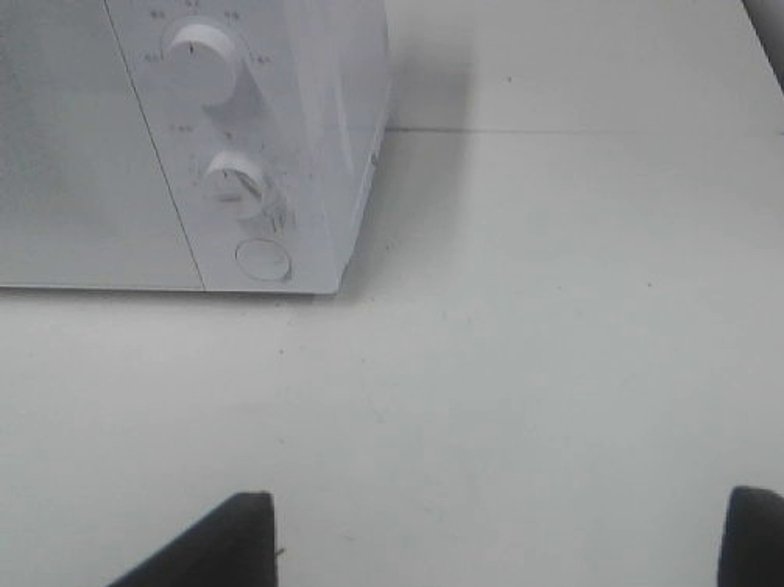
Q: How far does the TCP still need to travel forward to reach the level of the round button at [261, 257] (centimeters)? Round it. Reply in plain English.
A: Still 41 cm.
Q: State the lateral offset of the round button at [261, 257] with respect to the gripper tips. In centimeters, please. Round it. Reply in plain English.
A: Best guess: 15 cm to the left.
